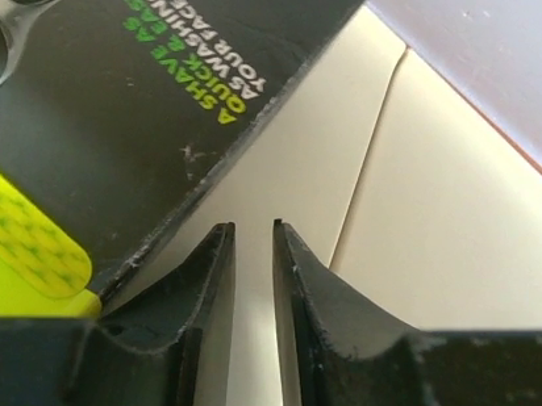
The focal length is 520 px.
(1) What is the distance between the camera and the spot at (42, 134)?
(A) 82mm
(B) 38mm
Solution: A
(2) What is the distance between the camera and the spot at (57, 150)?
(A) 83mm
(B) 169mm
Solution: A
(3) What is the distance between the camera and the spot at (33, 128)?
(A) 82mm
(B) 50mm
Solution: A
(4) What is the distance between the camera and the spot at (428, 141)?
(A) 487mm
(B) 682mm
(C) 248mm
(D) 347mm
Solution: C
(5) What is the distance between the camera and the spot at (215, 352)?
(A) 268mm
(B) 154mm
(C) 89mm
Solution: C
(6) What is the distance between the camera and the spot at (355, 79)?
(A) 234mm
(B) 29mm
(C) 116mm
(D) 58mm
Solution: A
